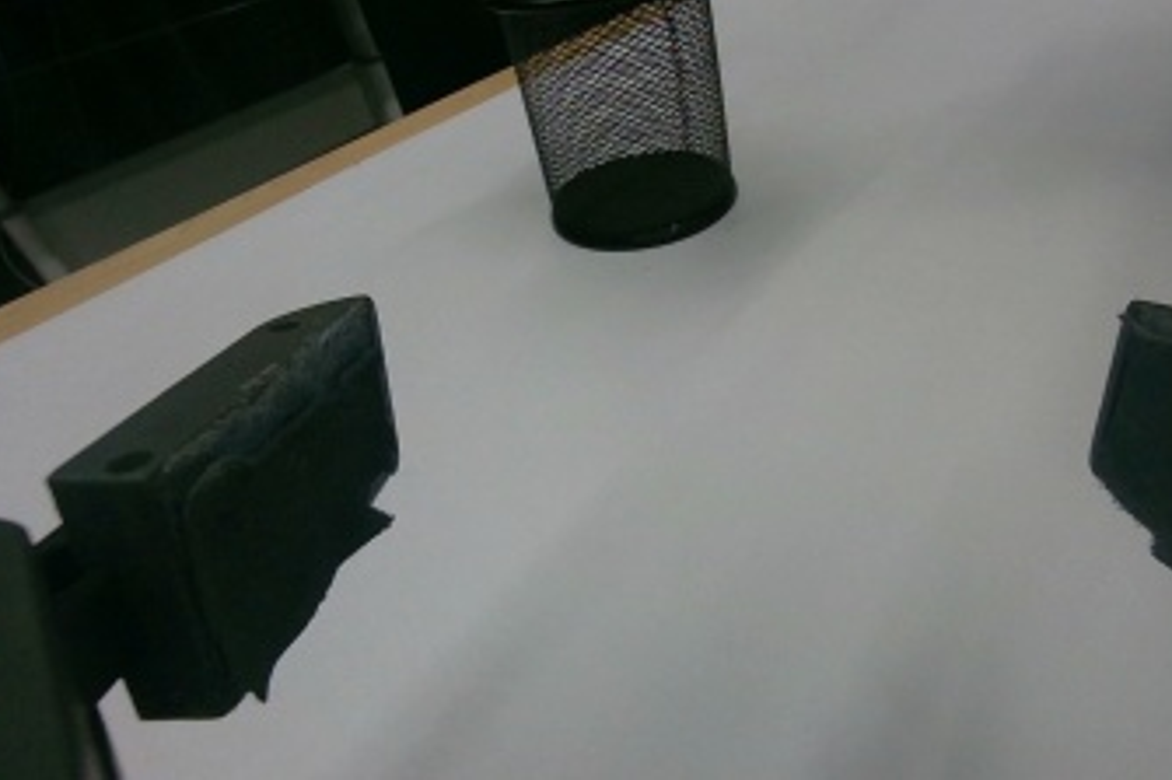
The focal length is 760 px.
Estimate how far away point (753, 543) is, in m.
0.190
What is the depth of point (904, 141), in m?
0.362
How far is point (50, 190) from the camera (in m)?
1.395
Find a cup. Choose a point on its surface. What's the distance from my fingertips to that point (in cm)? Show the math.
Where the fingertips would meet: at (726, 327), depth ≈ 10.8 cm
Cup: at (603, 8), depth ≈ 25.8 cm
Ahead = object depth − fingertip depth = 25.8 − 10.8 = 15.0 cm
Right of the fingertips ≈ -3.5 cm
Down from the fingertips ≈ -11.5 cm
Distance = √(ahead² + right² + down²) = √(15.0² + (-3.5)² + (-11.5)²) = 19.2 cm
